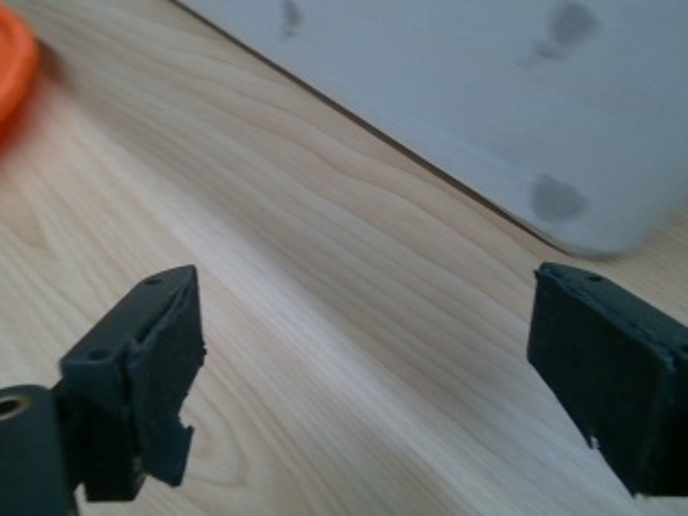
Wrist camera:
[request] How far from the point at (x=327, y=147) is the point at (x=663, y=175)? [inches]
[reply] Straight line: 4.8 in.
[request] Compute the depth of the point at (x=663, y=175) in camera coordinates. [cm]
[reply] About 13.8 cm.
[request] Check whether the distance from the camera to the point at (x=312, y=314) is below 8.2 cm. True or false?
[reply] false
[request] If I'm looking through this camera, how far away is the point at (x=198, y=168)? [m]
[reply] Maybe 0.197 m.
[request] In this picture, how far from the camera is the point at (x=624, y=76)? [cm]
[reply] 12.4 cm, roughly.
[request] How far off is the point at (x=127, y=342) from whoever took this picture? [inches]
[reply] The camera is 2.6 in from the point at (x=127, y=342).
